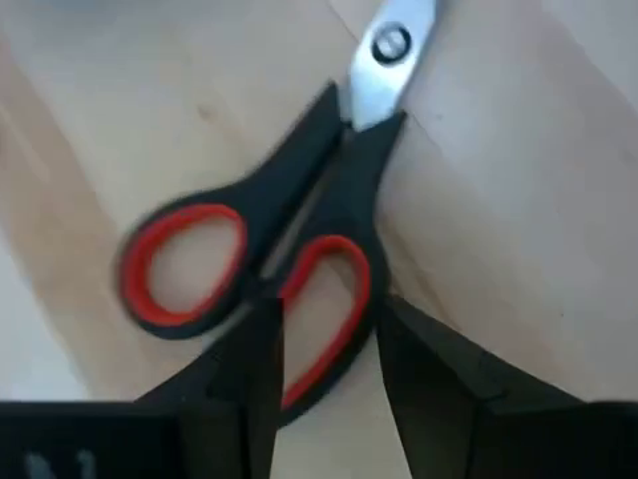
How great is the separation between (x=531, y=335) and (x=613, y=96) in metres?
0.064

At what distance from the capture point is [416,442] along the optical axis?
0.302 ft

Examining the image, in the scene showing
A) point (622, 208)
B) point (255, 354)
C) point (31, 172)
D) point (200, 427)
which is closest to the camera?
point (200, 427)

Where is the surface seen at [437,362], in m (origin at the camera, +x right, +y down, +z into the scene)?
(0.021, 0.022, 0.079)

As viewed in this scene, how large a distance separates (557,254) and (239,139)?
3.68 inches

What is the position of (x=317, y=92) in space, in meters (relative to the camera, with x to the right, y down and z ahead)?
(-0.001, -0.043, 0.128)

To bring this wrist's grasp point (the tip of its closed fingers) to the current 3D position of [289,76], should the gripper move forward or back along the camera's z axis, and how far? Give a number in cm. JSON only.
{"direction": "forward", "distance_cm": 2.0}

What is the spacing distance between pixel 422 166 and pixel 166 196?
0.078 m

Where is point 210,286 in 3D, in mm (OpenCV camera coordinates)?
(-33, 14, 131)

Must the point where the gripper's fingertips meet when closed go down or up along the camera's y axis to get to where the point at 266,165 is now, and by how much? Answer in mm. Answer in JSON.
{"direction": "up", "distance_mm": 40}

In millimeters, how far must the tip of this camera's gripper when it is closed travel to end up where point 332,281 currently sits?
17

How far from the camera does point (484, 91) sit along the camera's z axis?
12.0cm

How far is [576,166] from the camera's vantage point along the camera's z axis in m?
0.116

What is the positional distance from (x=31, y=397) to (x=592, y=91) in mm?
194

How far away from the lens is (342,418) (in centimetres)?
12.4

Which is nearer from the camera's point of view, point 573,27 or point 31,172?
point 573,27

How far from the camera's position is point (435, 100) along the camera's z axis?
12.2 cm

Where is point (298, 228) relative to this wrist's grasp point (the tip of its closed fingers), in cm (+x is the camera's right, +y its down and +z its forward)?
(-0.9, -2.3, 1.5)

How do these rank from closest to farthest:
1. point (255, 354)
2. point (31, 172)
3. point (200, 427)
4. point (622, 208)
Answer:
point (200, 427) → point (255, 354) → point (622, 208) → point (31, 172)

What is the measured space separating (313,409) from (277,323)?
0.039 metres

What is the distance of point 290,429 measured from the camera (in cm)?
12.6

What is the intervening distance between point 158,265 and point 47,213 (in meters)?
0.047

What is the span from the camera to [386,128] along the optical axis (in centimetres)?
11.9

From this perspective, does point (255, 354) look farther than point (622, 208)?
No

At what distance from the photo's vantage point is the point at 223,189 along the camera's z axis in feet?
0.408

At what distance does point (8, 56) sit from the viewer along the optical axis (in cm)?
14.7
